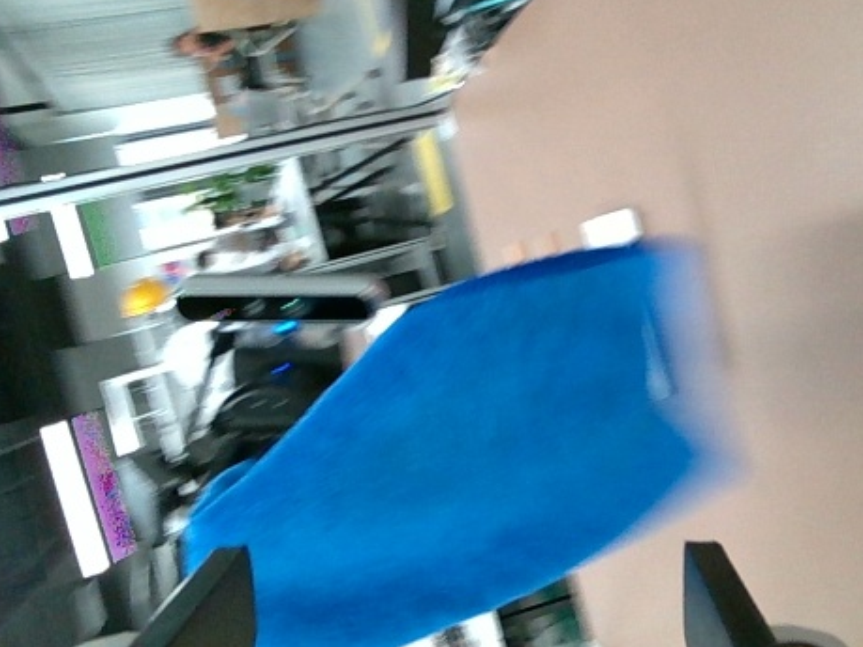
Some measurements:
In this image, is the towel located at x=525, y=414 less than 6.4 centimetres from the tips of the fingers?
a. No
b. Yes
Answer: a
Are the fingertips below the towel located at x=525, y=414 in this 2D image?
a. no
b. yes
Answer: b
